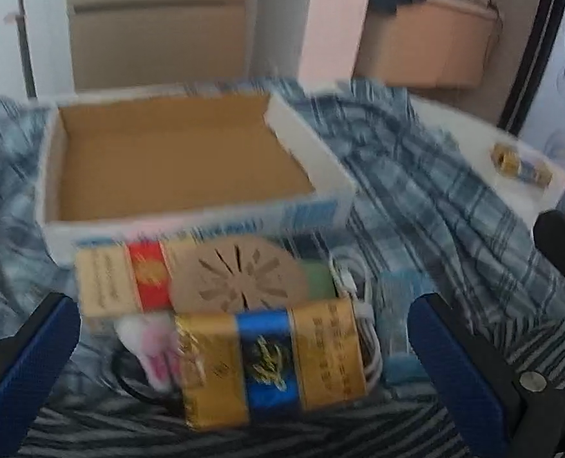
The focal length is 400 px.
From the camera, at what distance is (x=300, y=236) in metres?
0.325

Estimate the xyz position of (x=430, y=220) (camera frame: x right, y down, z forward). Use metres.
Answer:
(0.138, -0.005, 0.352)

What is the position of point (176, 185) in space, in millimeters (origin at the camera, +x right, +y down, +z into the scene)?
(-94, -38, 342)

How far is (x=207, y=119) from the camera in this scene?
1.361ft

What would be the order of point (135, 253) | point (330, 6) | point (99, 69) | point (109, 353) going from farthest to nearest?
point (330, 6) → point (99, 69) → point (135, 253) → point (109, 353)

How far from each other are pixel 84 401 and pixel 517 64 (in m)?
2.191

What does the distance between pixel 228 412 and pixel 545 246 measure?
0.154 m

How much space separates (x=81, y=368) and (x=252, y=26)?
1697 millimetres

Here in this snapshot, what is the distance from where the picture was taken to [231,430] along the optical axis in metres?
0.176

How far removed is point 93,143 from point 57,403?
0.277 metres

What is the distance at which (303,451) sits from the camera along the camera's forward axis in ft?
0.585

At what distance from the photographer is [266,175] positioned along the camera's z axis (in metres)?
0.375

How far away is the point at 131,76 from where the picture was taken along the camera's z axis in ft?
3.418

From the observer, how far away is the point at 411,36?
1.404 m

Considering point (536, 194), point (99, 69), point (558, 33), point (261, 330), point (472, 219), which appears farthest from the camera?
point (558, 33)

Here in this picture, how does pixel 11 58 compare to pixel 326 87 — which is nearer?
pixel 326 87

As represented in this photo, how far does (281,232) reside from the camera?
0.312 metres

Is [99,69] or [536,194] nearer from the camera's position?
[536,194]

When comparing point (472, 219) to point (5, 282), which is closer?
point (5, 282)

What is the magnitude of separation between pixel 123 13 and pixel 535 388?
1147 millimetres

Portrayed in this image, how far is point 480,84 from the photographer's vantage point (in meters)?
1.900

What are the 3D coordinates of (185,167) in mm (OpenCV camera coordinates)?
(-92, -58, 364)

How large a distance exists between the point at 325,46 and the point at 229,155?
3.652 feet
